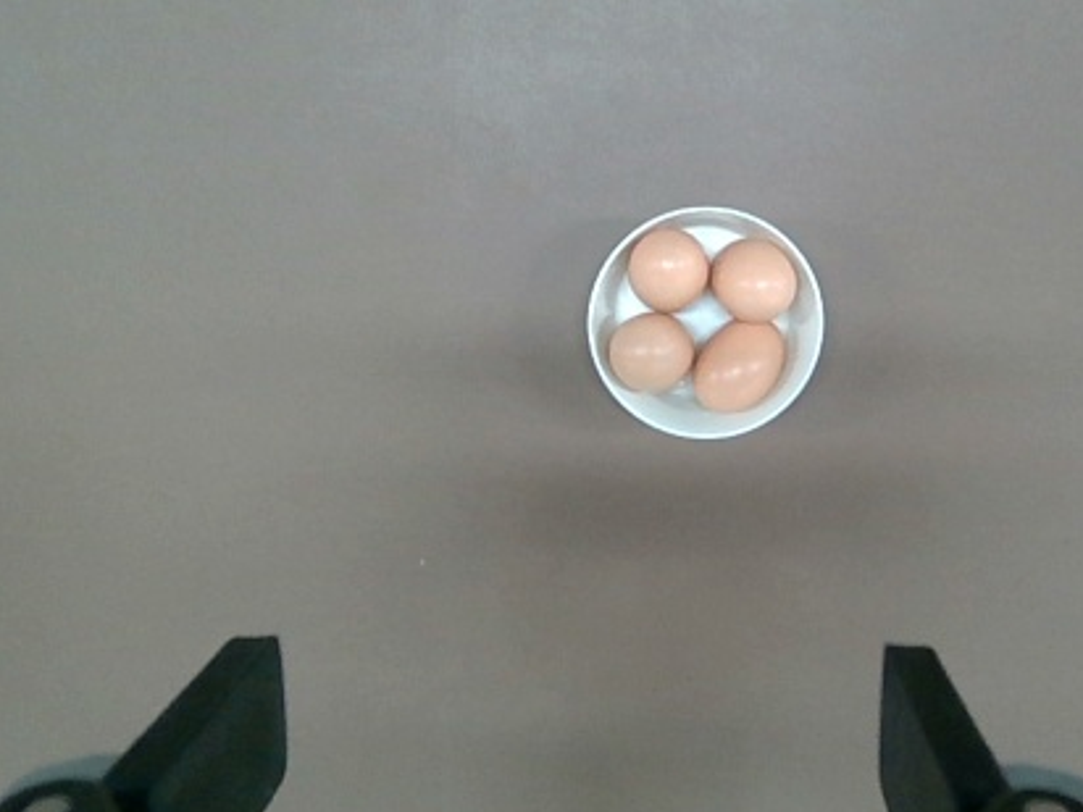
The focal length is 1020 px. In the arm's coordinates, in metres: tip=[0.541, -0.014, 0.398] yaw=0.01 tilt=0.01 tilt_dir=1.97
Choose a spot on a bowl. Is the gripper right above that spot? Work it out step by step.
Bowl: at (603, 332)
Spot straight below the gripper: (632, 340)
Error right in the image ~ -0.015 m
Error up in the image ~ 0.002 m
Image right, in the arm's axes = (cos(yaw), sin(yaw)) = (cos(0.01), sin(0.01)) = (1.000, 0.010)
Image up, in the arm's axes = (-sin(yaw), cos(yaw)) = (-0.010, 1.000)
Move = error right * image right + error up * image up = -0.015 * (1.000, 0.010) + 0.002 * (-0.010, 1.000) = (-0.015, 0.002) m
New position = tip + move = (0.541, -0.014) + (-0.015, 0.002) = (0.526, -0.012) m
Length of the move = sqrt((-0.015)**2 + 0.002**2) = 0.015 m
Lined up (within 0.02 m)? 0.015 < 0.02, so yes
